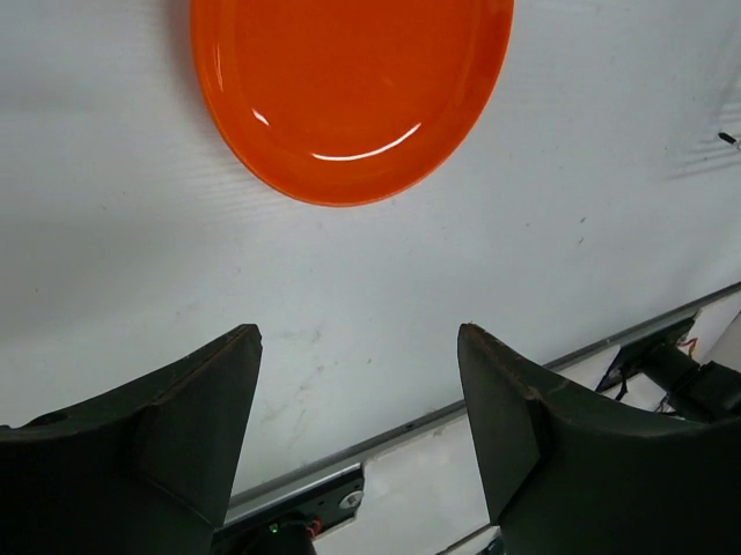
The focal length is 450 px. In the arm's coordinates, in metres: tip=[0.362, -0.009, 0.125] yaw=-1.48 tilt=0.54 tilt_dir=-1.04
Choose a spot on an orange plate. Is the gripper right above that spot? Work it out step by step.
Orange plate: pixel (340, 98)
Spot straight below the gripper: (256, 196)
Error right in the picture: about 0.045 m
Error up in the picture: about 0.042 m
Picture right, in the arm's axes = (cos(yaw), sin(yaw)) = (cos(-1.48), sin(-1.48)) = (0.091, -0.996)
Picture up, in the arm's axes = (-sin(yaw), cos(yaw)) = (0.996, 0.091)
Move = error right * picture right + error up * picture up = 0.045 * (0.091, -0.996) + 0.042 * (0.996, 0.091) = (0.046, -0.041) m
Goal = tip + move = (0.362, -0.009) + (0.046, -0.041) = (0.408, -0.050) m
Distance to move = sqrt(0.046^2 + (-0.041)^2) = 0.062 m
Lined up (within 0.02 m)? 0.062 >= 0.02, so no
